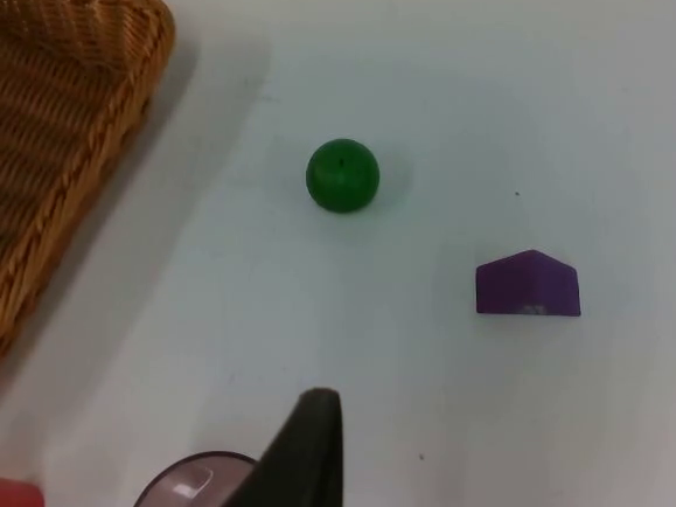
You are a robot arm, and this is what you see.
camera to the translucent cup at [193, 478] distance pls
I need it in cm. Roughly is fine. 30 centimetres
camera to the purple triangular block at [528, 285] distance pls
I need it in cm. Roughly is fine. 39 centimetres
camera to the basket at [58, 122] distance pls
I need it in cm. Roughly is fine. 46 centimetres
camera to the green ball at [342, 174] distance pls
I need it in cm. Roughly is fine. 42 centimetres
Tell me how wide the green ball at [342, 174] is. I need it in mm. 44 millimetres
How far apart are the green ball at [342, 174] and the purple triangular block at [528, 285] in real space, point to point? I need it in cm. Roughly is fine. 12 centimetres
